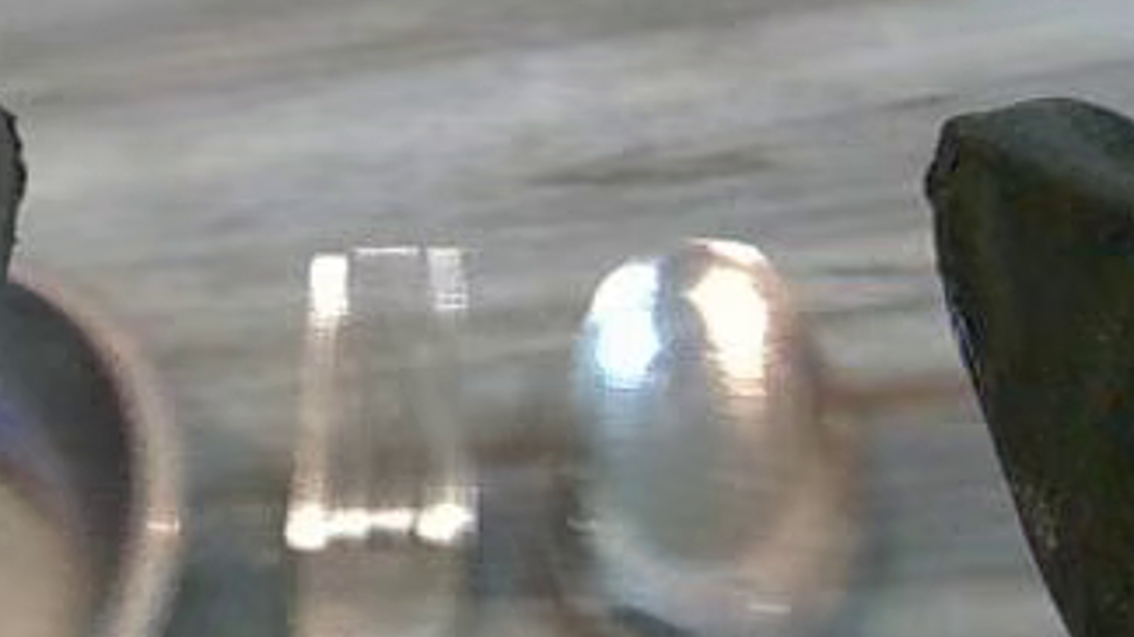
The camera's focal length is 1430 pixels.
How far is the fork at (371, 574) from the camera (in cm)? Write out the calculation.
Actual size ≈ 2.5 cm
Edges: (292, 574), (470, 574)
Size in pixels = 470 − 292 = 178 px
Distance from the camera = focal length × actual size / size in pixels = 1430 × 2.5 / 178 = 20.1 cm
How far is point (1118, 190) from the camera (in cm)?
8.1
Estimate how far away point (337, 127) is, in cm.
31.4
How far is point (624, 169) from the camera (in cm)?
28.0
